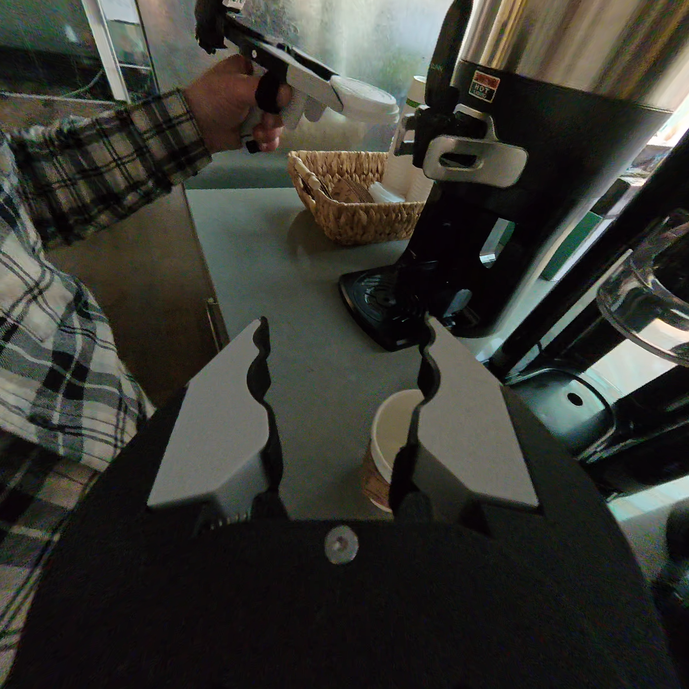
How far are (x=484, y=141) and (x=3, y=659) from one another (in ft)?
1.663

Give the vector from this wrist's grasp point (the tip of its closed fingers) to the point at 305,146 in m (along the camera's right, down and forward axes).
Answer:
(-0.110, -0.546, 0.666)

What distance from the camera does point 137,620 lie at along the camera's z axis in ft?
0.135

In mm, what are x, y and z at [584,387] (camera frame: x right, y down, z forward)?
(346, 62, 417)

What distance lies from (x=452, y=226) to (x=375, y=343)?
0.801 feet

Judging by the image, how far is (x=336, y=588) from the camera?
44 millimetres

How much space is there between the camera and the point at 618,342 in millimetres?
387

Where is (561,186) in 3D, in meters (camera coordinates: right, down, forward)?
(0.233, -0.170, 0.310)

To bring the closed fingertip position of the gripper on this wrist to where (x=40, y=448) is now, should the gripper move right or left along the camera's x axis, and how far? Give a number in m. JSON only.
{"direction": "left", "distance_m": 0.189}

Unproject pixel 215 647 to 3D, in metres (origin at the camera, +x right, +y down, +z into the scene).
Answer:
(-0.017, 0.041, 0.039)

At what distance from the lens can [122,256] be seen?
6.765 ft

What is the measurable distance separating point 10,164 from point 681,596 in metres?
0.733

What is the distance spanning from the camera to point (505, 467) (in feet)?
0.218

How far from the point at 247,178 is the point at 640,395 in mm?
932

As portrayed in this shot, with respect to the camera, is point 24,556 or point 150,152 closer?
point 24,556

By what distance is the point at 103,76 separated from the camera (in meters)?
3.897

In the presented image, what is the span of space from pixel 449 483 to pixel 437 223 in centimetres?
51.5

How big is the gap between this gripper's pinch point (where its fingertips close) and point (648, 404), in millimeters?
450

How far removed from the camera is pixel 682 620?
251 mm

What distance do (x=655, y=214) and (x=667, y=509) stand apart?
33.6cm

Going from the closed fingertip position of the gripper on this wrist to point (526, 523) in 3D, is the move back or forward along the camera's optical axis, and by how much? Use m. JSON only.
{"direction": "back", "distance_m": 0.096}

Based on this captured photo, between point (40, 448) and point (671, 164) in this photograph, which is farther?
point (671, 164)

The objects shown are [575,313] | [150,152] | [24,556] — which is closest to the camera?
[24,556]

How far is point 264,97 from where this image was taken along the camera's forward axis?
12.86 inches

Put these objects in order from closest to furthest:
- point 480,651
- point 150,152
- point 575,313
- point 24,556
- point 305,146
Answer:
point 480,651 → point 24,556 → point 150,152 → point 575,313 → point 305,146

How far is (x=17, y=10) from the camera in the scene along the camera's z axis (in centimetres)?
328.5

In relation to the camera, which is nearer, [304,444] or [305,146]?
[304,444]
